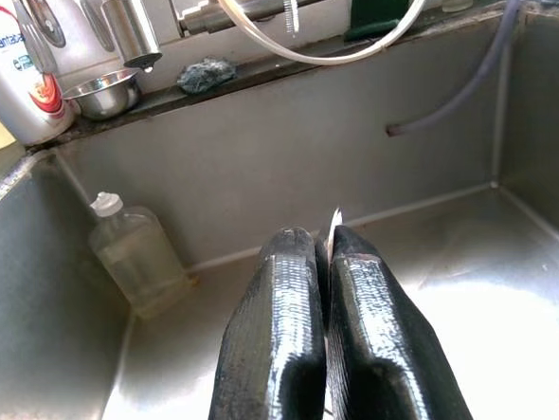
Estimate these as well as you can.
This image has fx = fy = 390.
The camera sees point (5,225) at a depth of 33 cm.
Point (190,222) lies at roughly 49 cm from the camera.
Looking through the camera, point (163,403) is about 38 cm away.
